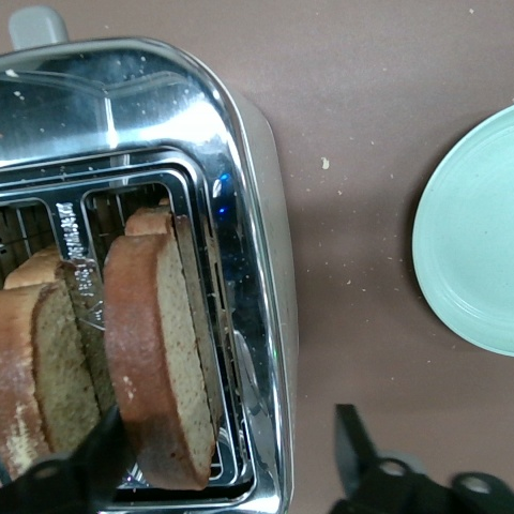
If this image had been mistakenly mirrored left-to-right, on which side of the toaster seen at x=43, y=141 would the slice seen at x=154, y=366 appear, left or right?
left
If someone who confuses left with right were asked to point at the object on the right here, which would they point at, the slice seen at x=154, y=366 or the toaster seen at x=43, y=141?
the toaster
